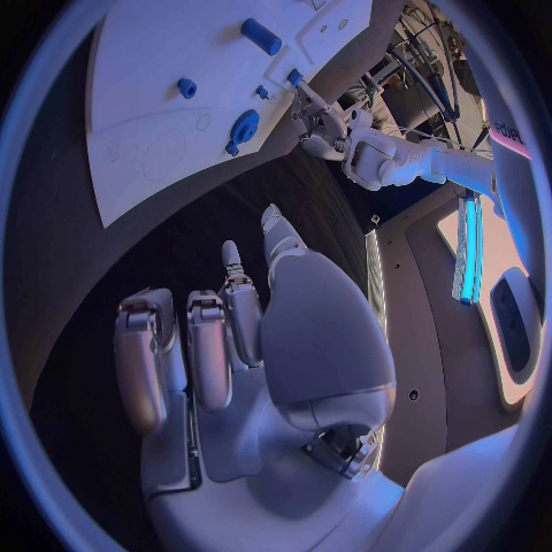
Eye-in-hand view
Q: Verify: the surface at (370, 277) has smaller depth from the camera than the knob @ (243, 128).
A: No
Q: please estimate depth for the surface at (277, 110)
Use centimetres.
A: 27.0 cm
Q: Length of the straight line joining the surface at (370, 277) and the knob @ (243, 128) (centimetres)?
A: 236.4 cm
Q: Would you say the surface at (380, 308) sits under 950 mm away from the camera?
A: No
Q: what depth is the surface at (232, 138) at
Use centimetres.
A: 22.5 cm
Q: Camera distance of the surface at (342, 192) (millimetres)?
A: 2471 mm
